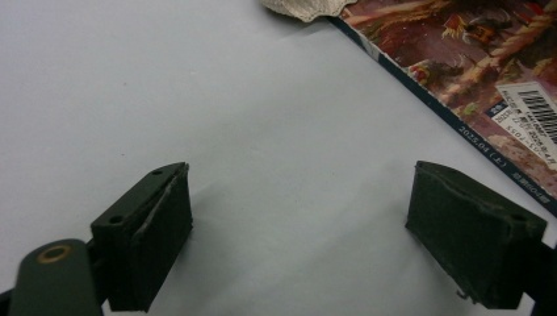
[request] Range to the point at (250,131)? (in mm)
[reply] The depth is 121 mm.
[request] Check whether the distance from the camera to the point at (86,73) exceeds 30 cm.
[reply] No.
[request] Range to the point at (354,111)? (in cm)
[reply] Close to 12.5 cm.
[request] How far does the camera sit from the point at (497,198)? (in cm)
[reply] 6.5 cm, roughly.
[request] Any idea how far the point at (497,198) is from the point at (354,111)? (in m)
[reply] I get 0.070 m.
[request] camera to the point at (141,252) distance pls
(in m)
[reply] Roughly 0.061 m.
